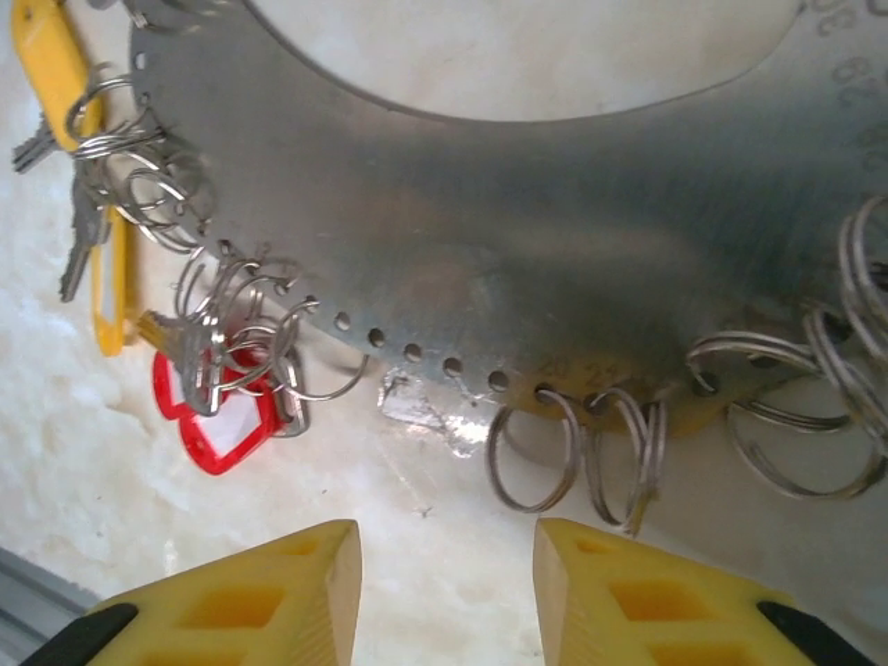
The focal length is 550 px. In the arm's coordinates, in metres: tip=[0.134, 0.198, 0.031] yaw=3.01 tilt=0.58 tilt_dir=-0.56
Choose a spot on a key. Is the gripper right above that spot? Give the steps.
Key: at (42, 144)
Going straight down, the gripper lands at: (504, 487)
Offset right in the image ≈ -0.161 m
Offset up in the image ≈ 0.078 m
Image right, in the arm's axes = (cos(yaw), sin(yaw)) = (cos(3.01), sin(3.01)) = (-0.991, 0.131)
Image up, in the arm's axes = (-sin(yaw), cos(yaw)) = (-0.131, -0.991)
Move = offset right × image right + offset up × image up = -0.161 × (-0.991, 0.131) + 0.078 × (-0.131, -0.991) = (0.149, -0.098) m
Target = tip + move = (0.134, 0.198) + (0.149, -0.098) = (0.283, 0.100) m
Length of the move = √(0.149² + (-0.098)²) = 0.178 m
Lined up (within 0.02 m)? 0.178 ≥ 0.02, so no
